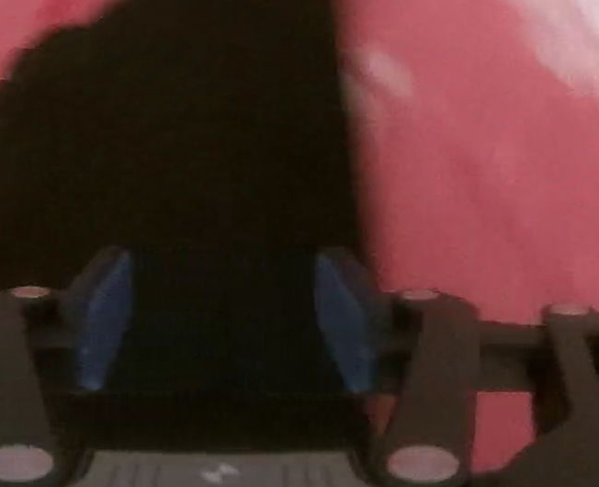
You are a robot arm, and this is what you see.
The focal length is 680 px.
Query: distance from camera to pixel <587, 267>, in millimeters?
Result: 196
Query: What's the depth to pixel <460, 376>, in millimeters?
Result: 81
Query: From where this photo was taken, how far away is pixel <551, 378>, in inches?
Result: 3.3
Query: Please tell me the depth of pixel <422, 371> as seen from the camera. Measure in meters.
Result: 0.082
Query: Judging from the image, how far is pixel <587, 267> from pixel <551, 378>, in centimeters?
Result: 12.4
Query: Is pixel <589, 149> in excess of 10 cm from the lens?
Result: Yes
